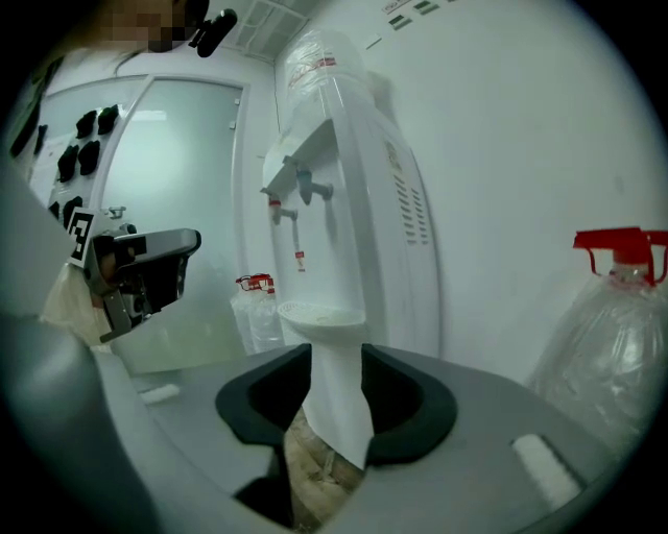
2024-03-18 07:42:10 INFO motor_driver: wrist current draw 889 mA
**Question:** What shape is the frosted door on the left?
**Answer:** It is a tall rectangle, though the lens makes its edges look curved.

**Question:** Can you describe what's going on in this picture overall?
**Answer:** A fisheye view shows a white water dispenser standing against a white wall, with dark gripper fingers in the foreground holding a white paper-like or plastic object. Large plastic-wrapped bottles with red handles stand nearby, and there is a frosted glass door to the left. Another gripper-like device with a black-and-white marker is also visible on the left.

**Question:** Of the surface at <348, 205> and the drip tray @ <318, 313>, which has the smaller depth?
**Answer:** The surface at <348, 205>

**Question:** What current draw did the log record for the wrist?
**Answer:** The log recorded a wrist current draw of 889 mA.

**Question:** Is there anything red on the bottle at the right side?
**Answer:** Yes, its cap and handle.

